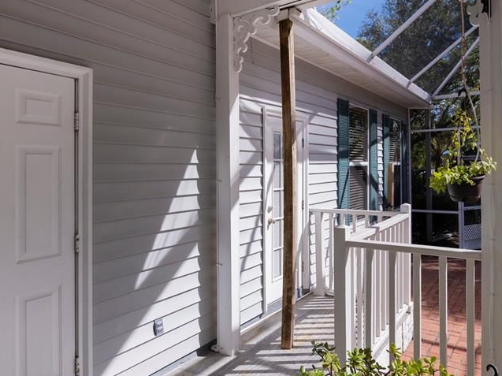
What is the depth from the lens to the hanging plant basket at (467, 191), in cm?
225.0
